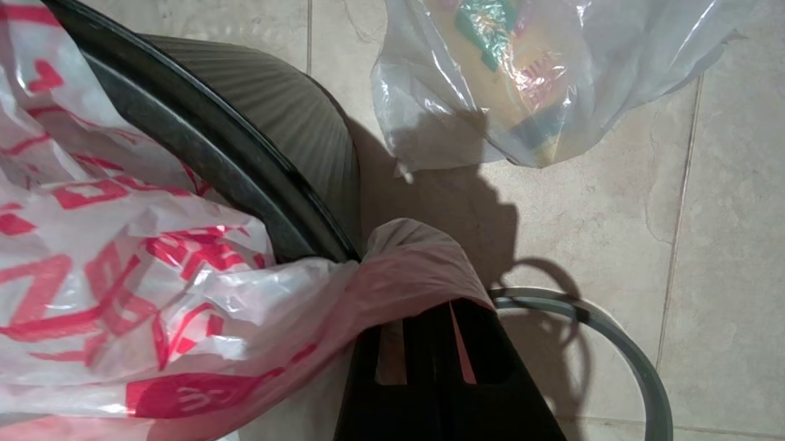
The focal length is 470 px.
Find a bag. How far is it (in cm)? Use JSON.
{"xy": [516, 70], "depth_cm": 30.4}
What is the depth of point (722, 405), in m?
0.390
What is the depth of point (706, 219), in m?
0.367
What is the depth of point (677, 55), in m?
0.284
